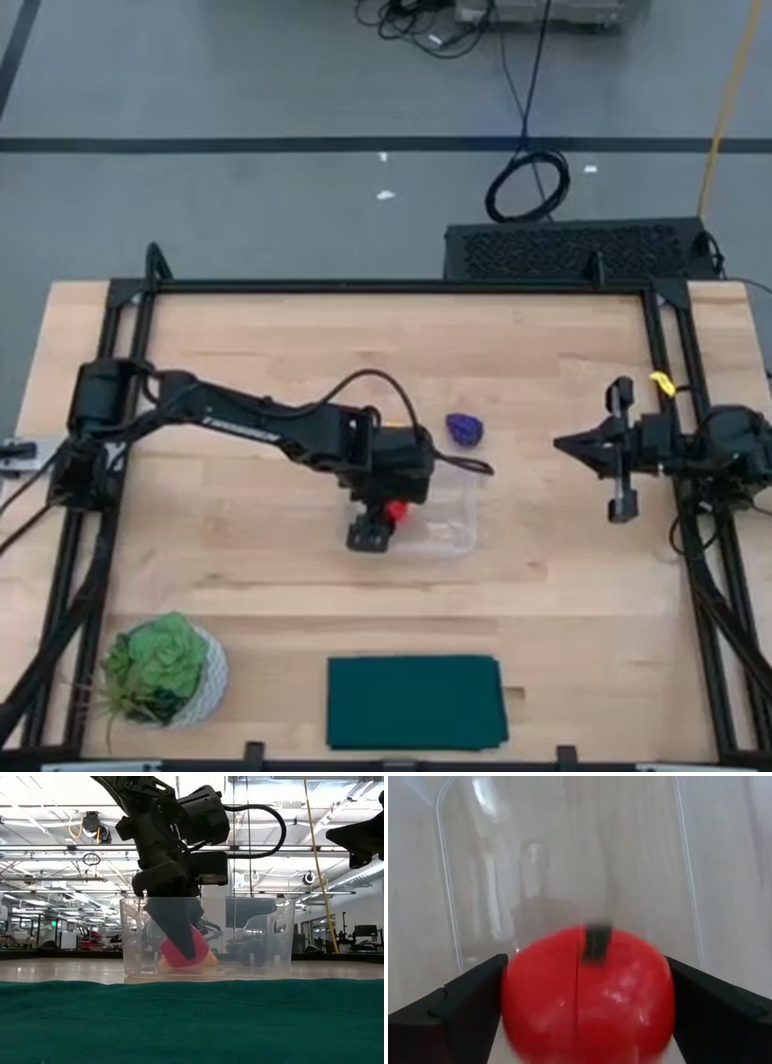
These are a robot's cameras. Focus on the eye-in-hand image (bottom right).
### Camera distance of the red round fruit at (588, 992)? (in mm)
Looking through the camera, the red round fruit at (588, 992) is about 71 mm away.

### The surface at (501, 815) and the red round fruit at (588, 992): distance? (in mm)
Between the surface at (501, 815) and the red round fruit at (588, 992), the distance is 95 mm.

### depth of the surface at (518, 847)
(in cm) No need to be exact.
In camera coordinates, the surface at (518, 847) has a depth of 12 cm.

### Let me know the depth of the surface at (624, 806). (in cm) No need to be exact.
The camera is separated from the surface at (624, 806) by 13 cm.

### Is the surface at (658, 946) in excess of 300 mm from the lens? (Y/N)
N

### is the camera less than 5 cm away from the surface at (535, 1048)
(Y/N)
N

